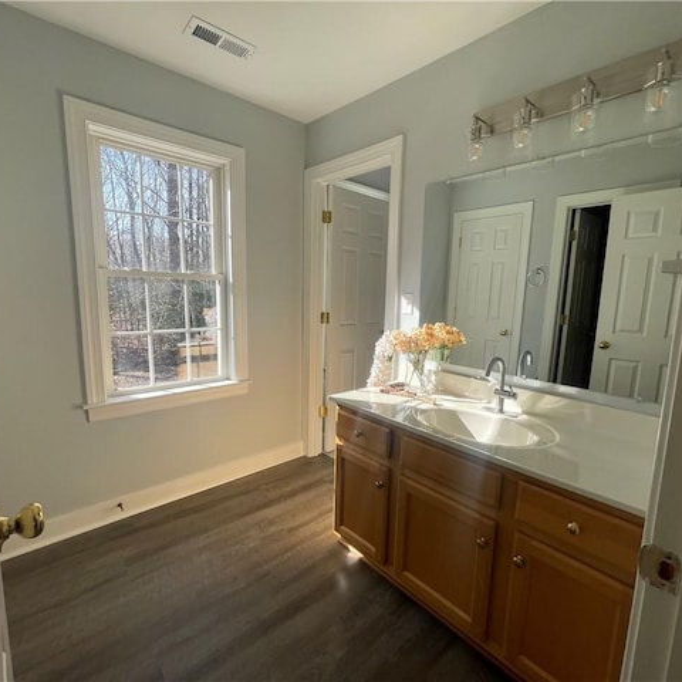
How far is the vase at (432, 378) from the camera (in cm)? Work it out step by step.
Endpoints: (433, 360), (429, 394)
Real span ≈ 17.7 cm
Apparent span = √((433 - 429)² + (394 - 360)²) = 34 px
Focal length ≈ 380 px
Depth = focal length × real span / apparent span = 380 × 17.7 / 34 = 197.8 cm
